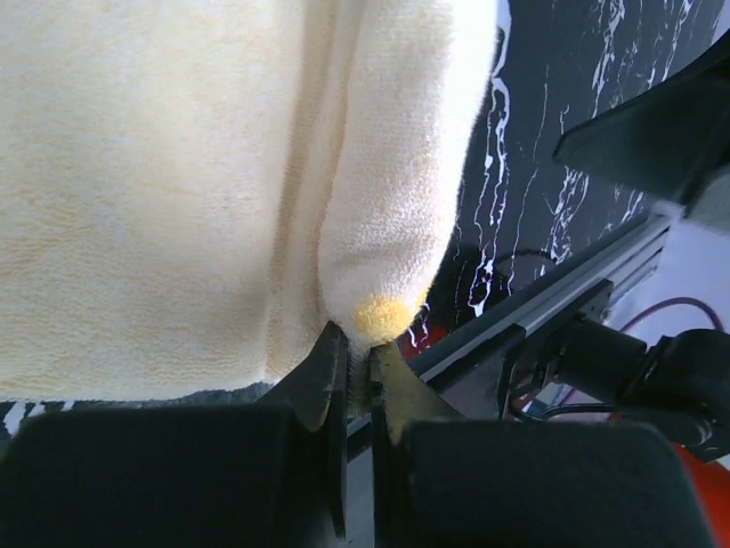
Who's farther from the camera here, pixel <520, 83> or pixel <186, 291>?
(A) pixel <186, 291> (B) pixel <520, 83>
(B)
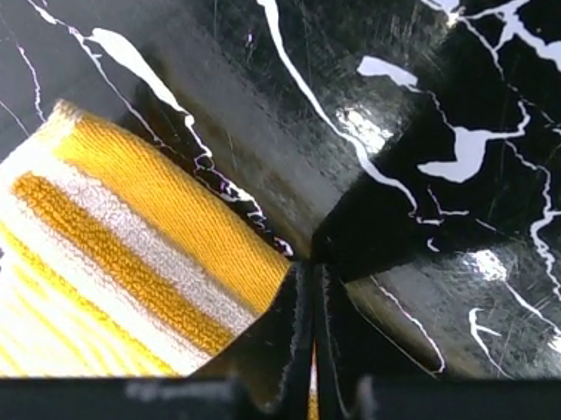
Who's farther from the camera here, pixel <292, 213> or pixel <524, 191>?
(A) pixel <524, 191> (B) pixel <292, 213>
(B)
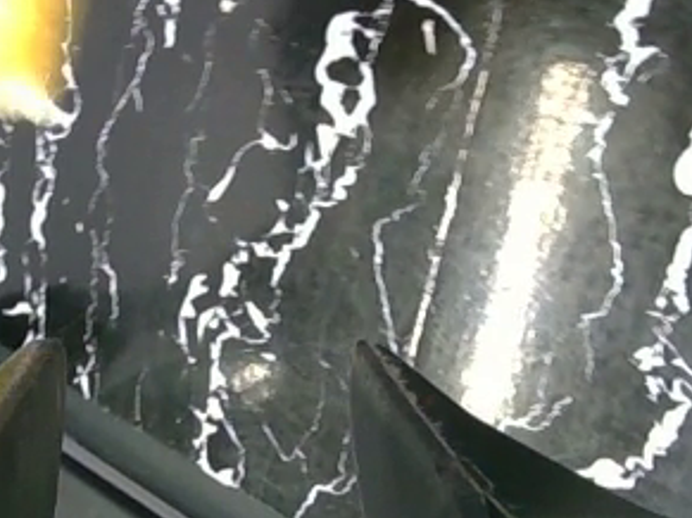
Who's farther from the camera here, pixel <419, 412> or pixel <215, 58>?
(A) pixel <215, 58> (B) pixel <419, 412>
(A)
